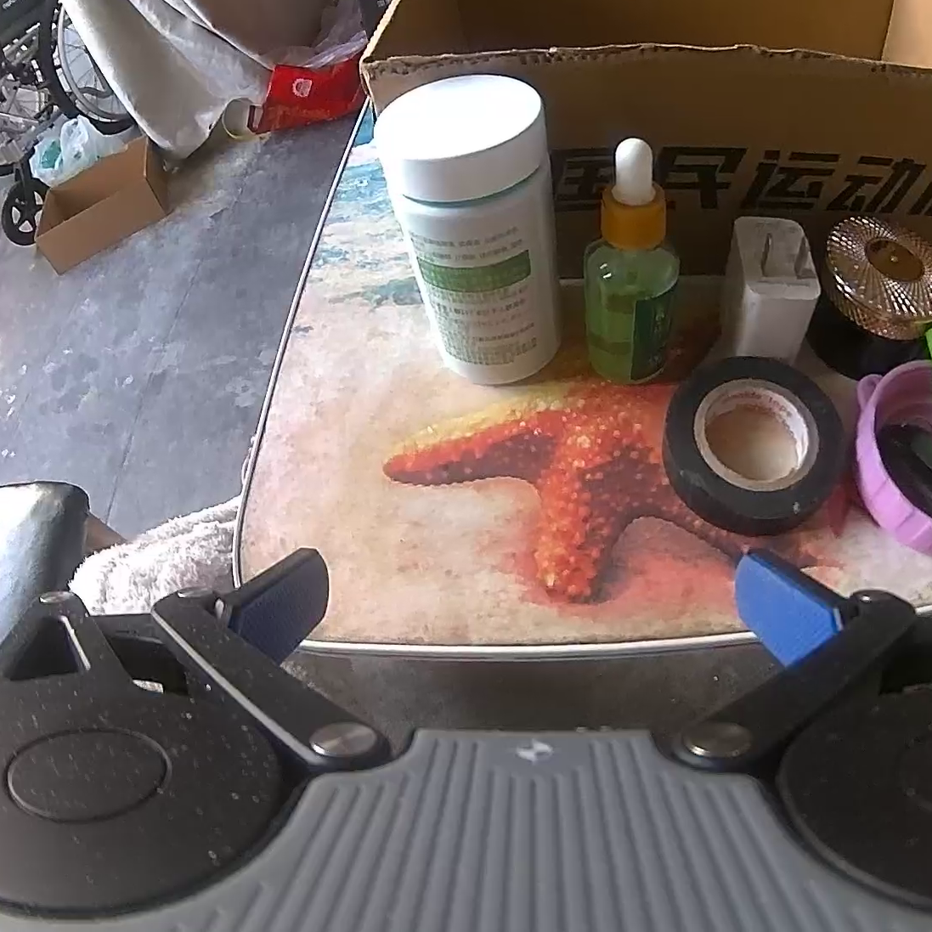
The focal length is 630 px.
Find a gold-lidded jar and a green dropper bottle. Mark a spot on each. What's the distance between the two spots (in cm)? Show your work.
Gold-lidded jar: pixel (889, 279), depth ≈ 20.9 cm
Green dropper bottle: pixel (631, 270), depth ≈ 20.1 cm
Difference across the image ≈ 10.3 cm
Depth difference = 20.9 − 20.1 = 0.8 cm
Straight-line distance = √(difference across the image² + depth difference²) = √(10.3² + 0.8²) = 10.3 cm
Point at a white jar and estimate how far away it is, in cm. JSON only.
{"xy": [477, 228], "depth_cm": 18.5}
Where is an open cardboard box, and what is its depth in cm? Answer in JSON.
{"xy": [799, 109], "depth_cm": 19.6}
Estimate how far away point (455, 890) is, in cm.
4.0
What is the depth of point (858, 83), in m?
0.18
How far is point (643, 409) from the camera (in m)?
0.24
